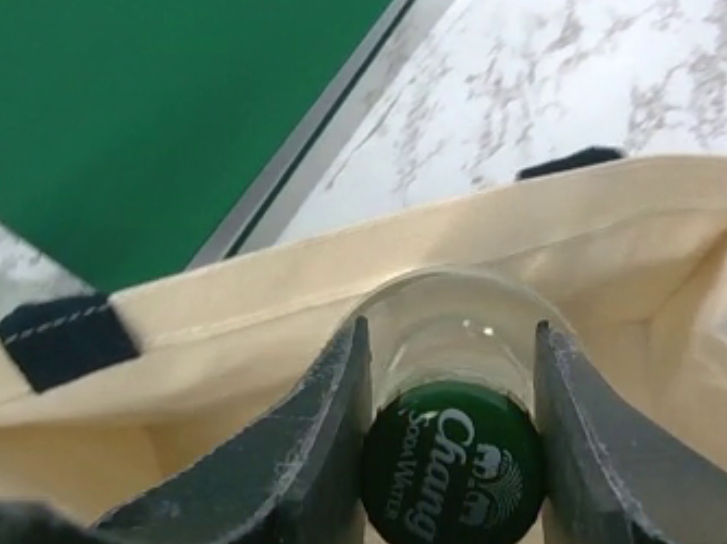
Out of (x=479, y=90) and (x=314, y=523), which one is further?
(x=479, y=90)

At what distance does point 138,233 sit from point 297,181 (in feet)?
0.354

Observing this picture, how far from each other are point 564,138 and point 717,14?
0.471ft

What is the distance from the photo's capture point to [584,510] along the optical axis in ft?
0.245

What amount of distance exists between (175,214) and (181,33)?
0.398ft

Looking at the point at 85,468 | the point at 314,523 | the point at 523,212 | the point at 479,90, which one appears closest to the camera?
the point at 314,523

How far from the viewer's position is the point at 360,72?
587 millimetres

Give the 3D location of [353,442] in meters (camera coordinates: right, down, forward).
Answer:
(-0.001, 0.019, 0.096)

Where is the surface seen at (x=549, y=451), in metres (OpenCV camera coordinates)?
(0.023, 0.022, 0.103)

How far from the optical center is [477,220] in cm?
29.0

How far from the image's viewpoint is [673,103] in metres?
0.543

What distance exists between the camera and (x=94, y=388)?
0.314 metres

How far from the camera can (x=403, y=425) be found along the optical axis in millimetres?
125

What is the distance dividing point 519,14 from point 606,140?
11.4 cm

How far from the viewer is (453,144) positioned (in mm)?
560

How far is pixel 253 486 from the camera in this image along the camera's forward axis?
0.277 ft

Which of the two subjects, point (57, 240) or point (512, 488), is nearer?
point (512, 488)

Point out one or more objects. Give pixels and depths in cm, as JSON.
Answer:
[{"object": "beverage", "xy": [453, 477], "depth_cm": 12.4}]
